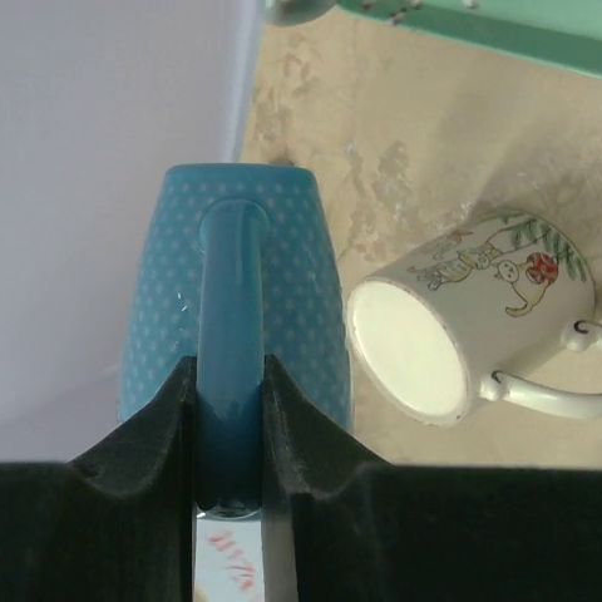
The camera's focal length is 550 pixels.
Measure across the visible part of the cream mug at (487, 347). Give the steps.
Physical span ≈ 13.4 cm
Opposite edges: (393, 401), (593, 288)
Span in the image = √((593 - 393)² + (401 - 288)²) = 230 px
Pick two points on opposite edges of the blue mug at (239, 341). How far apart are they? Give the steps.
Physical span ≈ 6.5 cm
Opposite edges: (127, 341), (344, 341)
Span in the image = 344 - 127 = 217 px
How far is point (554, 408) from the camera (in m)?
0.274
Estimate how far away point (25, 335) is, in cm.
72.1
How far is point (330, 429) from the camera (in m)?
0.092
